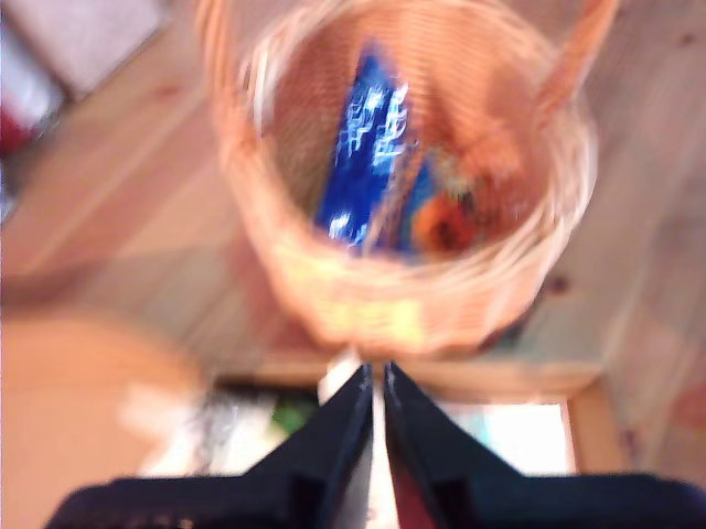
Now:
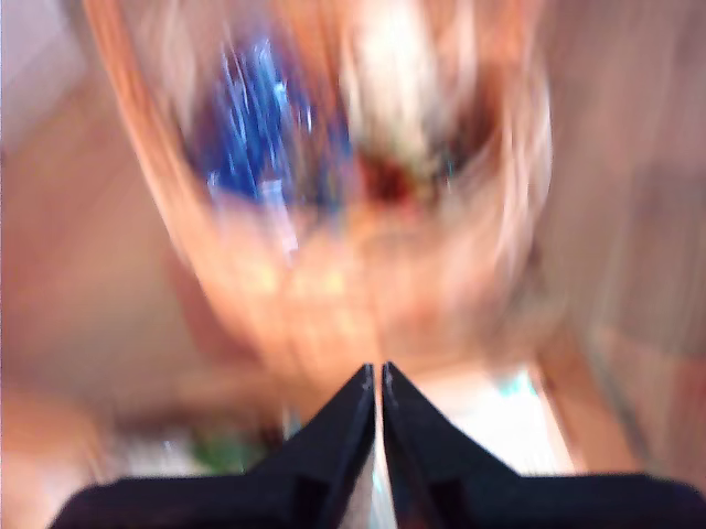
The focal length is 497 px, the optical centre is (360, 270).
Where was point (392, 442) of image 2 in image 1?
on the gripper
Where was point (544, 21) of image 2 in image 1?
[602, 38]
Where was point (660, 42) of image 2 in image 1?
out of view
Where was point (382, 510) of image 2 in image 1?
hidden
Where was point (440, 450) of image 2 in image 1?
on the gripper
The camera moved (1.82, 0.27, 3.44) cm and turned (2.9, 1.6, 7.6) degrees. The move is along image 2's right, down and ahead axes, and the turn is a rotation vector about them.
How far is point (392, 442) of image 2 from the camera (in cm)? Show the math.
Match in image 1: it moves with the camera, so can't triangulate
Depth by eye: about 10.7 cm
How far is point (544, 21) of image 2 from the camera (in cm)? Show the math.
Match in image 1: (602, 38)
Lens distortion: small
Without the rotation = (602, 38) rotated by (-2.9, -1.6, -7.6) degrees = (550, 43)
Disparity in y = 43 - 21 = 22 px
Pixels from centre = 43 - 270 = -227 px
Depth = (focal length * move down - pixels from centre * move ahead) / disparity = (497 * 0.27 - (-227) * 3.44) / 22 = (134.19 - (-780.88)) / 22 = 915.07 / 22 = 41.6 cm
